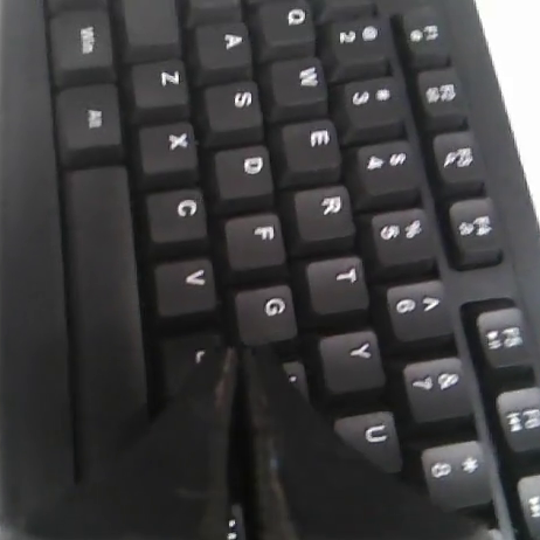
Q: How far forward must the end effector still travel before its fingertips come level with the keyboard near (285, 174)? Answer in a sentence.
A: For the fingertips to be even with the keyboard near (285, 174), the arm must advance 5.1 cm.
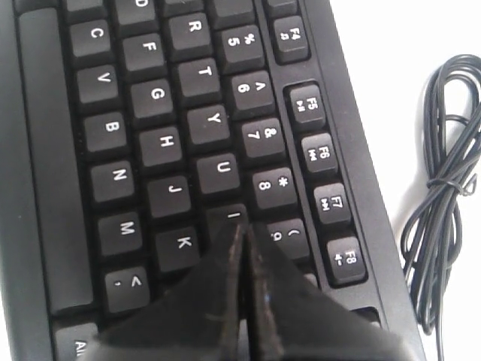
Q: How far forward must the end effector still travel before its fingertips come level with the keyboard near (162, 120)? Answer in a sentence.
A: For the fingertips to be even with the keyboard near (162, 120), the arm must advance 3.7 cm.
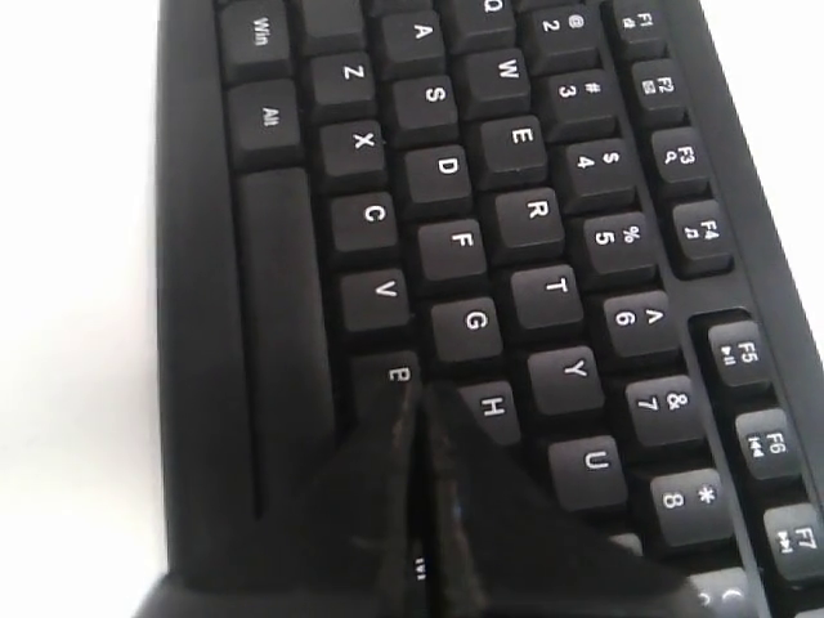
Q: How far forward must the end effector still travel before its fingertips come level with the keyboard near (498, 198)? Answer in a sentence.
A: For the fingertips to be even with the keyboard near (498, 198), the arm must advance 4.5 cm.
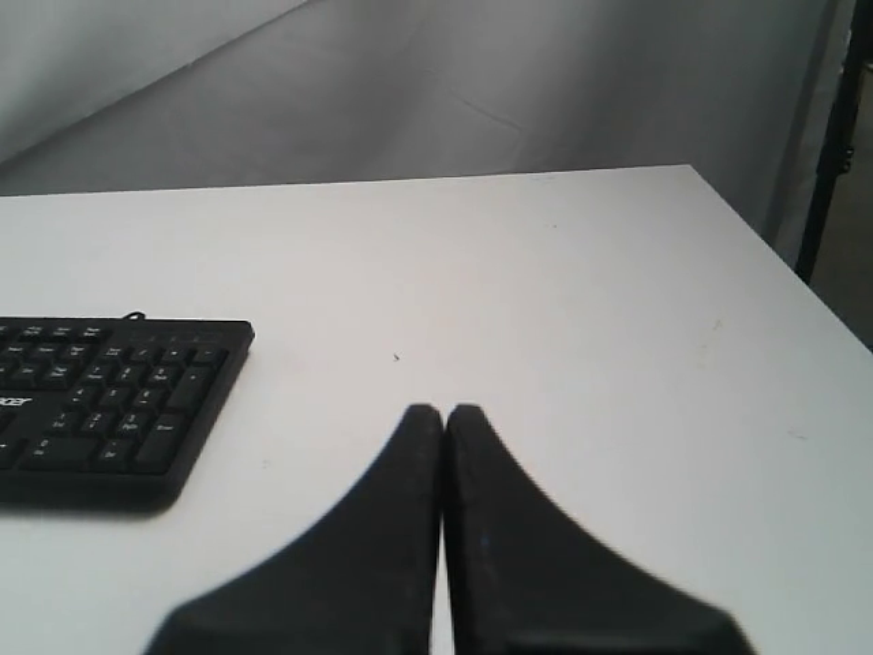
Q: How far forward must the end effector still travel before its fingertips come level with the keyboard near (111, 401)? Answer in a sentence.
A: For the fingertips to be even with the keyboard near (111, 401), the arm must advance 22.9 cm.
